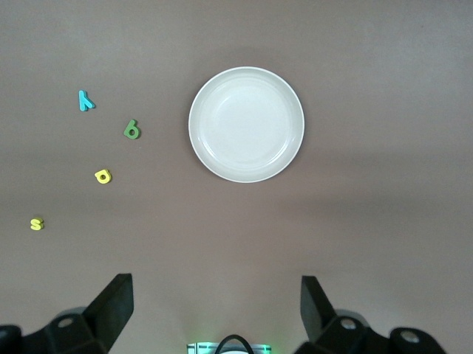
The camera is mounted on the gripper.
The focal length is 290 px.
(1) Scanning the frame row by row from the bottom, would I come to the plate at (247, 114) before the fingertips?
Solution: No.
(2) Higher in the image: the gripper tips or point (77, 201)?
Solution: Point (77, 201) is higher in the image.
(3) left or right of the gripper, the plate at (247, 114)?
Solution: Pretty sure it's right.
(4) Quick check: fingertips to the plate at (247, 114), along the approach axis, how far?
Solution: I'd say 35.7 centimeters.
